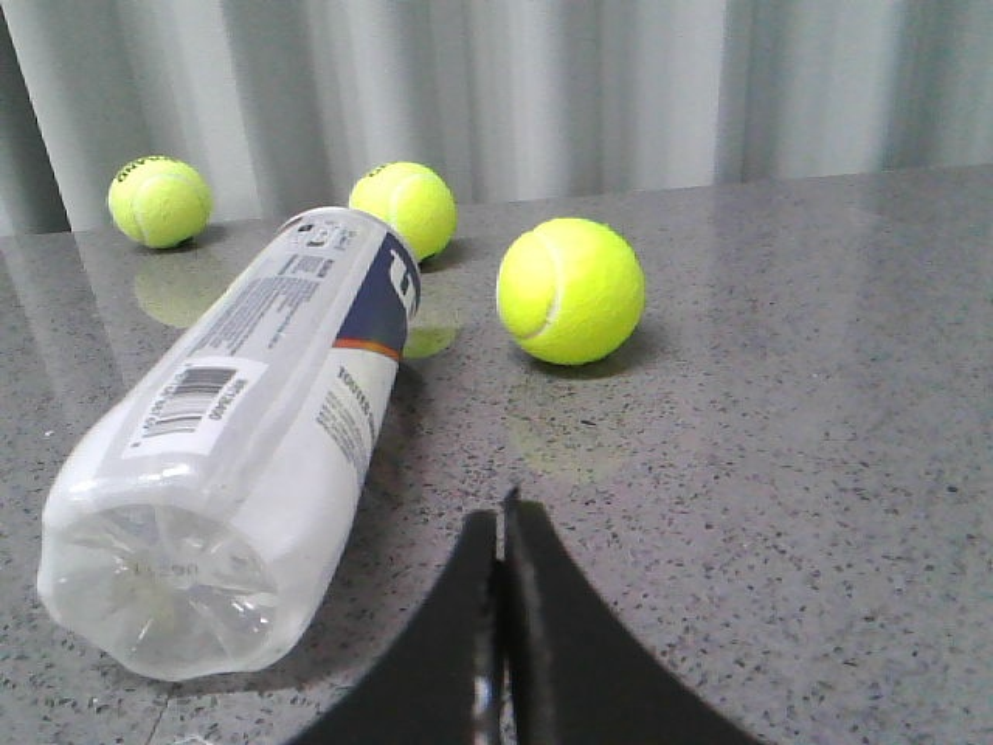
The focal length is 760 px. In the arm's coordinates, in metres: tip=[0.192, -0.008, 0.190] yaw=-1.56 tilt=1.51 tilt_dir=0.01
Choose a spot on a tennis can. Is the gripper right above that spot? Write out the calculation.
Tennis can: pixel (256, 418)
Going straight down, the gripper lands: below the image
Gap right in the image ≈ -0.065 m
Gap up in the image ≈ 0.079 m
Image right, in the arm's axes = (cos(yaw), sin(yaw)) = (cos(-1.56), sin(-1.56)) = (0.011, -1.000)
Image up, in the arm's axes = (-sin(yaw), cos(yaw)) = (1.000, 0.011)
Move = gap right × image right + gap up × image up = -0.065 × (0.011, -1.000) + 0.079 × (1.000, 0.011) = (0.078, 0.066) m
Target = tip + move = (0.192, -0.008) + (0.078, 0.066) = (0.270, 0.058) m
Distance to move = √(0.078² + 0.066²) = 0.102 m
Lined up (within 0.02 m)? 0.102 ≥ 0.02, so no
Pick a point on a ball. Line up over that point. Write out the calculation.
Ball: pixel (570, 289)
Going straight down, the gripper lands: below the image
Gap right in the image ≈ 0.026 m
Gap up in the image ≈ 0.209 m
Image right, in the arm's axes = (cos(yaw), sin(yaw)) = (cos(-1.56), sin(-1.56)) = (0.011, -1.000)
Image up, in the arm's axes = (-sin(yaw), cos(yaw)) = (1.000, 0.011)
Move = gap right × image right + gap up × image up = 0.026 × (0.011, -1.000) + 0.209 × (1.000, 0.011) = (0.209, -0.024) m
Target = tip + move = (0.192, -0.008) + (0.209, -0.024) = (0.401, -0.032) m
Distance to move = √(0.209² + (-0.024)²) = 0.210 m
Already lined up (within 0.02 m)? 0.210 ≥ 0.02, so no
